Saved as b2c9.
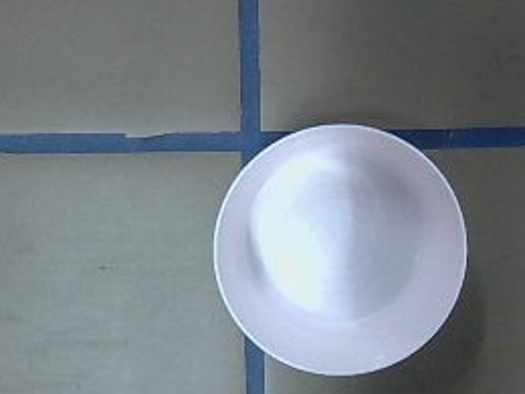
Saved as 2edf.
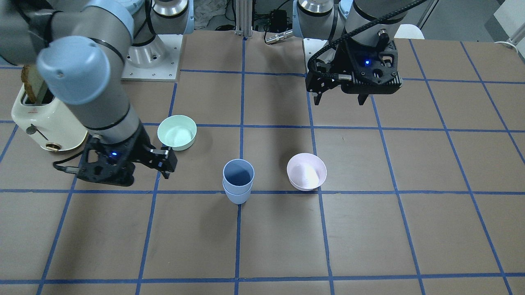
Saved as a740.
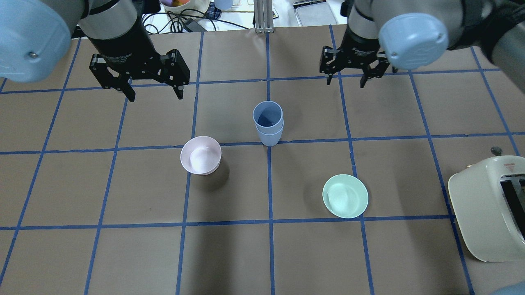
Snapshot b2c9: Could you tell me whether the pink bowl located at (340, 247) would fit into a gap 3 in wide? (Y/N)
N
